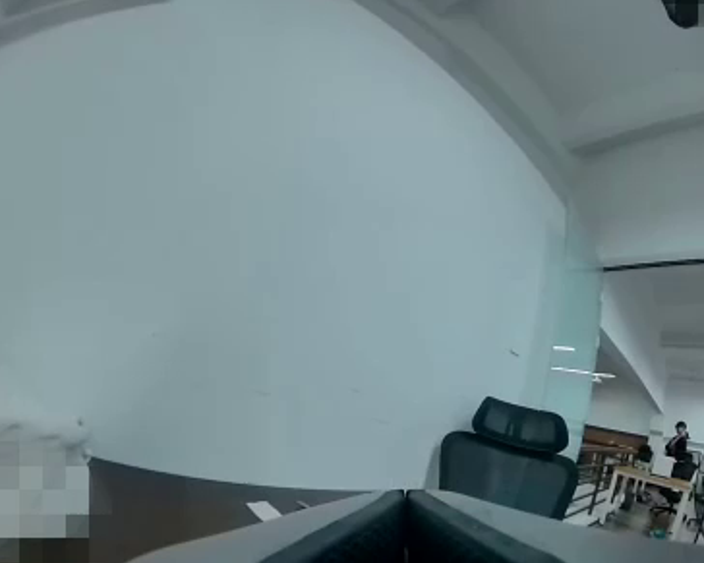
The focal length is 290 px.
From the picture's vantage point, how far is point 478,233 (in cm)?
124.4

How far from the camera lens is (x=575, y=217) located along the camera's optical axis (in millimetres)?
1457

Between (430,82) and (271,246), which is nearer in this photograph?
(271,246)

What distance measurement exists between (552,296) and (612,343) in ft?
6.301

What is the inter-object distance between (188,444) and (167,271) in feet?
1.419

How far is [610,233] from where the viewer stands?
1942 millimetres

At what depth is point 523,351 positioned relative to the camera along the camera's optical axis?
1310 mm

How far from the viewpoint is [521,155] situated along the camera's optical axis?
1.537m

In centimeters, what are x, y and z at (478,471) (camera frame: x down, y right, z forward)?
(69.7, 46.0, 86.4)

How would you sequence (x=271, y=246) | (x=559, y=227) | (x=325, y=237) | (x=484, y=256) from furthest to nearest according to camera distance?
(x=559, y=227) > (x=484, y=256) > (x=325, y=237) > (x=271, y=246)

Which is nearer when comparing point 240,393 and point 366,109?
point 240,393

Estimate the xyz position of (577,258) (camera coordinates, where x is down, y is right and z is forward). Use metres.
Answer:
(-0.202, 1.318, 1.459)

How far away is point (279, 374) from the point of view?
0.782 meters

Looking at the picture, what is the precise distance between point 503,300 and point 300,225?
3.214 ft

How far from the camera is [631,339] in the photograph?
2.733 m

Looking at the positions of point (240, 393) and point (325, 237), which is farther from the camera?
point (325, 237)

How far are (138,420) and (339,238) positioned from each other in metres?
0.741

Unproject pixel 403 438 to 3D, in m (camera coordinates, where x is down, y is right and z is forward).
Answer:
(0.551, 0.170, 0.920)

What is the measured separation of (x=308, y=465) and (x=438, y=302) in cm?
72.9

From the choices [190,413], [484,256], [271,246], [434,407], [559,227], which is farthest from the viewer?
[559,227]

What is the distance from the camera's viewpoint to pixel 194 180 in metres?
0.769

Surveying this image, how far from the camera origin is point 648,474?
2.102 metres

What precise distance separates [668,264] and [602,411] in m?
4.225
